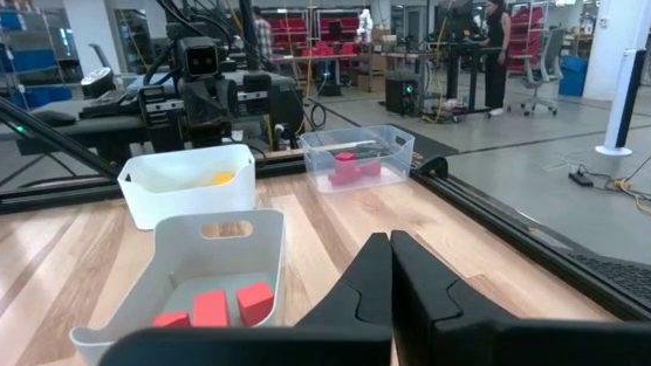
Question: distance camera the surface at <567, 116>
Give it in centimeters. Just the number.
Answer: 468

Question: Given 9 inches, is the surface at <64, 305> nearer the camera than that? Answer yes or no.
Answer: no

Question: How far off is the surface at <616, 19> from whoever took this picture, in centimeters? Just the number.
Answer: 419

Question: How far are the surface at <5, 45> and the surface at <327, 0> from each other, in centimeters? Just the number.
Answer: 361

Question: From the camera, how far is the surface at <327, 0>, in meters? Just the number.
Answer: 4.75

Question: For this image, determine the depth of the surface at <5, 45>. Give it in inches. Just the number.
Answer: 169

